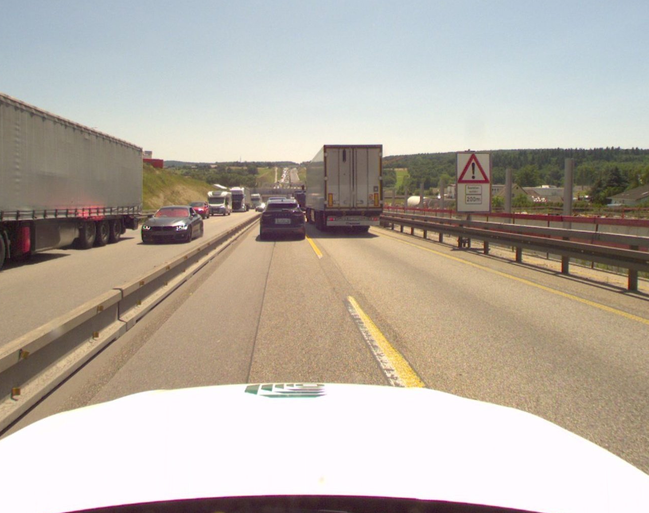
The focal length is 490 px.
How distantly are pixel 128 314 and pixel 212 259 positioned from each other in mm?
6932

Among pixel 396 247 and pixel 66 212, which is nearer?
pixel 66 212

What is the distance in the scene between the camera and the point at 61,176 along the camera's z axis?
511 inches

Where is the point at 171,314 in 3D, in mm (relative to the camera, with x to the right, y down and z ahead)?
(-2065, 758, 6517)

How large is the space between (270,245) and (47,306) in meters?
9.94

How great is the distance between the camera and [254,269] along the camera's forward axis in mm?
10795

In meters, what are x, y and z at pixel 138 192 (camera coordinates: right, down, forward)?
(-8.07, -2.72, 20.27)

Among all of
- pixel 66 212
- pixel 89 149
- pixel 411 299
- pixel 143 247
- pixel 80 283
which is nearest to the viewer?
pixel 411 299

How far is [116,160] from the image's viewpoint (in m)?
17.4

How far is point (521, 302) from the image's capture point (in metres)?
7.57

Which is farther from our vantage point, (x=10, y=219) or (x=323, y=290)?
(x=10, y=219)

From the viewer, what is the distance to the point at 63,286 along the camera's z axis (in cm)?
856

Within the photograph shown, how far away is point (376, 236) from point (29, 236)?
1359cm

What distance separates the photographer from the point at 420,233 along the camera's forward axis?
77.3 ft

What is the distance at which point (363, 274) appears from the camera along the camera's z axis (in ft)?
33.5

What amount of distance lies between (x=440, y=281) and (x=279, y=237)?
40.3 ft

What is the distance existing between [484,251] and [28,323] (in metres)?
12.4

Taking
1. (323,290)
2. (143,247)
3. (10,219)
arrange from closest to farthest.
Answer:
(323,290) → (10,219) → (143,247)

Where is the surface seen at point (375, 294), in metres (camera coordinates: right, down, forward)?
(0.79, 0.57, 8.17)

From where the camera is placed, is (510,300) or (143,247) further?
(143,247)

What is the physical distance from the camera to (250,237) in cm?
2064

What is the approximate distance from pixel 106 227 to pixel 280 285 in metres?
10.8

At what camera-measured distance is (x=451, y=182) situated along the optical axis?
1655 cm
